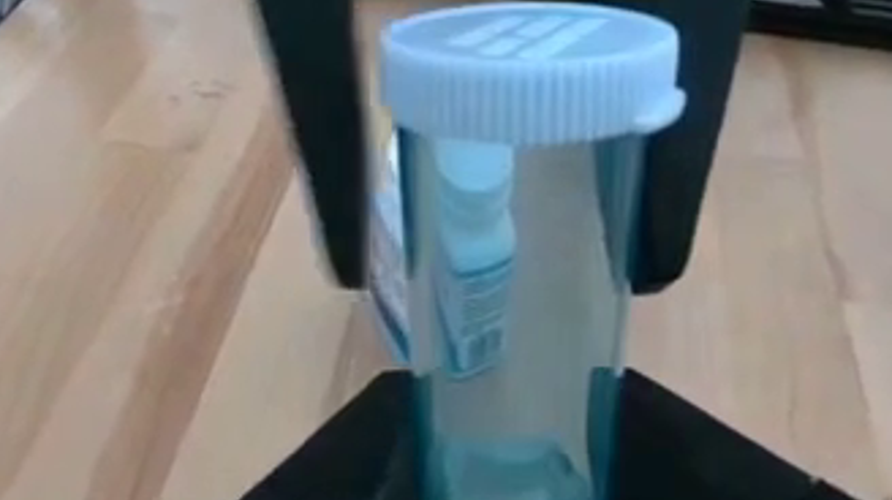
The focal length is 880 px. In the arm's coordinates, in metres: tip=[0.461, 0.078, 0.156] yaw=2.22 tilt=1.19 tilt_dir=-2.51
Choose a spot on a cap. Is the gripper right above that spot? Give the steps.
Cap: pixel (526, 66)
Going straight down, the gripper lands at: (501, 399)
Offset right in the image ≈ -0.004 m
Offset up in the image ≈ -0.008 m (measured in the arm's xy plane; from this camera angle, the point appears above the landing spot)
Image right, in the arm's axes = (cos(yaw), sin(yaw)) = (cos(2.22), sin(2.22)) = (-0.605, 0.797)
Image up, in the arm's axes = (-sin(yaw), cos(yaw)) = (-0.797, -0.605)
Move = offset right * image right + offset up * image up = -0.004 * (-0.605, 0.797) + (-0.008) * (-0.797, -0.605) = (0.009, 0.002) m
Target = tip + move = (0.461, 0.078) + (0.009, 0.002) = (0.470, 0.080) m
Distance to move = sqrt(0.009^2 + 0.002^2) = 0.009 m
Lined up (within 0.02 m)? 0.009 < 0.02, so yes
